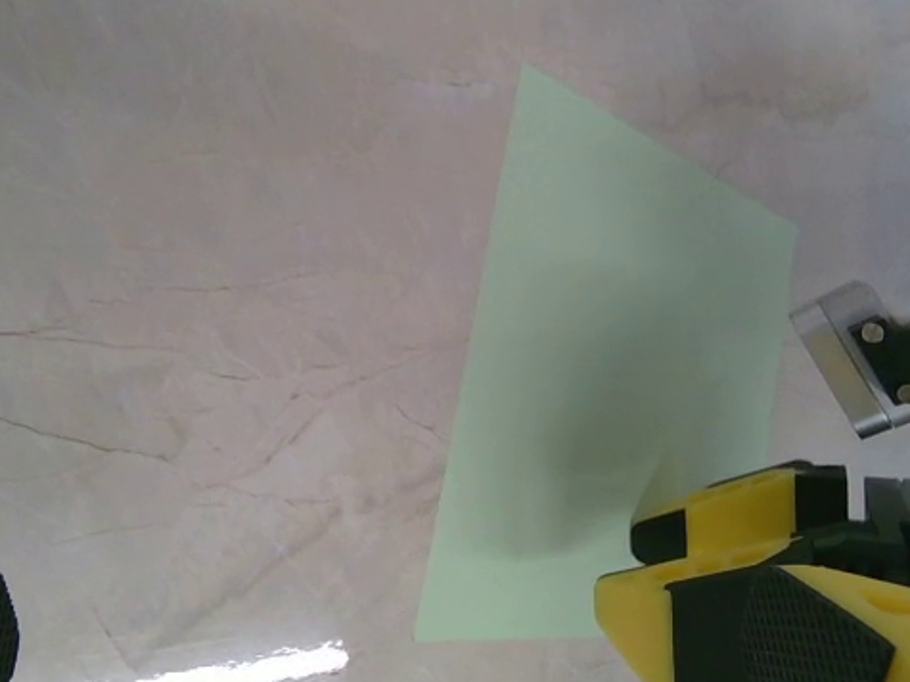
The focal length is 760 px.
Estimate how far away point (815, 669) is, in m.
0.079
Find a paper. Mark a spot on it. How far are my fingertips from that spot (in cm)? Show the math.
Where the fingertips would meet: at (376, 607), depth ≈ 9.3 cm
Paper: at (621, 376), depth ≈ 28.5 cm
Ahead = object depth - fingertip depth = 28.5 - 9.3 = 19.2 cm
Right of the fingertips ≈ 9.5 cm
Down from the fingertips ≈ -1.5 cm
Total distance = sqrt(ahead^2 + right^2 + down^2) = sqrt(19.2^2 + 9.5^2 + (-1.5)^2) = 21.5 cm
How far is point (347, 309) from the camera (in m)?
0.215
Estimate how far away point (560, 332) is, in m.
0.265
